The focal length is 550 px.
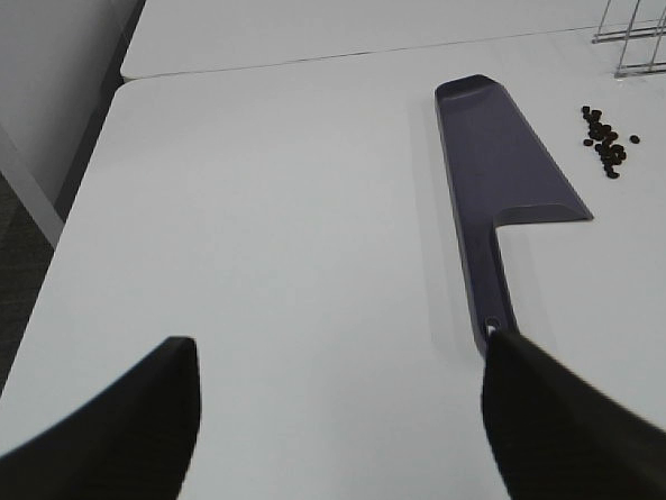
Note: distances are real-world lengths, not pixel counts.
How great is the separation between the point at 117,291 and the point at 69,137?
26.0cm

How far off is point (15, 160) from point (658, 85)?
2.174 feet

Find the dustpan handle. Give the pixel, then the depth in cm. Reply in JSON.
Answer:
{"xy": [489, 297], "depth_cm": 43.5}

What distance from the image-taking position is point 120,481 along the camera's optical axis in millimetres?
82

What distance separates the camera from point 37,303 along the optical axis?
0.47 metres

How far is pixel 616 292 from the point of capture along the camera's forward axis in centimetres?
42.8

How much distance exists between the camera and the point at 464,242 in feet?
1.55

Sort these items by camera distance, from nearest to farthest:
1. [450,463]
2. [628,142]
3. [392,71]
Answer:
[450,463], [628,142], [392,71]

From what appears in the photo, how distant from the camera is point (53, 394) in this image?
41.8cm

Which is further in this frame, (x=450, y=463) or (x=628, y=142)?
(x=628, y=142)

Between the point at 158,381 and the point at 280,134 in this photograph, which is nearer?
the point at 158,381

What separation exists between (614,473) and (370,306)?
0.37 metres

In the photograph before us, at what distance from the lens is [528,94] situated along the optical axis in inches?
23.55

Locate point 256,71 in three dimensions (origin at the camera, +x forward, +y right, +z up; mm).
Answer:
(670, -93, 218)

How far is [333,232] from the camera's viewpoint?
493 millimetres

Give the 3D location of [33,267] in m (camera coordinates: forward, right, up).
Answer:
(1.269, -0.675, -0.040)

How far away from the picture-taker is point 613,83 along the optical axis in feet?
1.96

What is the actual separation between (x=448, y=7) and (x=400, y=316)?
0.49 meters
